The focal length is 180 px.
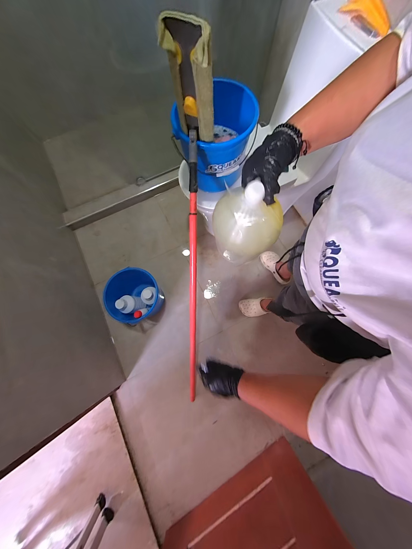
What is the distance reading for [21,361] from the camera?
60.6cm

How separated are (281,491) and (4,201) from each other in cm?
172.4

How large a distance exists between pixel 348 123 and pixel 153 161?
1345mm

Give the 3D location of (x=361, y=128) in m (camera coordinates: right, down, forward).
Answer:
(0.177, -0.166, 0.210)

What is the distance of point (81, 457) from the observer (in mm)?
885

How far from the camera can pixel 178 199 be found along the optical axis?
4.217 feet

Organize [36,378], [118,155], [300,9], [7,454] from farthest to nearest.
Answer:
[118,155], [300,9], [36,378], [7,454]

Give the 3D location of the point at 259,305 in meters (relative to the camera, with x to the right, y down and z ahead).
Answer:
(0.308, 0.179, 1.062)

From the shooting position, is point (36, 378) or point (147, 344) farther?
point (147, 344)

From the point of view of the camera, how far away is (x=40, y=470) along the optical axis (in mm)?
874

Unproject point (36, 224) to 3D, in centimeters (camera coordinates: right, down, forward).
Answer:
(-91.0, -26.7, 99.1)

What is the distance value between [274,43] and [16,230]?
1482 millimetres

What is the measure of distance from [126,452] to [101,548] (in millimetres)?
284

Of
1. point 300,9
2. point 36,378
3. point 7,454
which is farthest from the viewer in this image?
point 300,9

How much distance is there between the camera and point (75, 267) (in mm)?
1037

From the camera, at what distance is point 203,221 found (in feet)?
4.000

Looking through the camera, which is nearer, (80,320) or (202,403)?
(80,320)

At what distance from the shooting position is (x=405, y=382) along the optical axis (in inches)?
5.23

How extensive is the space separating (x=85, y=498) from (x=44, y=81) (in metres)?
2.313

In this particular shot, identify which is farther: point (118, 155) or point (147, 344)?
point (118, 155)

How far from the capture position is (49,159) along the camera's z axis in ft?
4.282

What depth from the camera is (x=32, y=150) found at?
1.199 meters

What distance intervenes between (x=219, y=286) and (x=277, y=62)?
47.24 inches
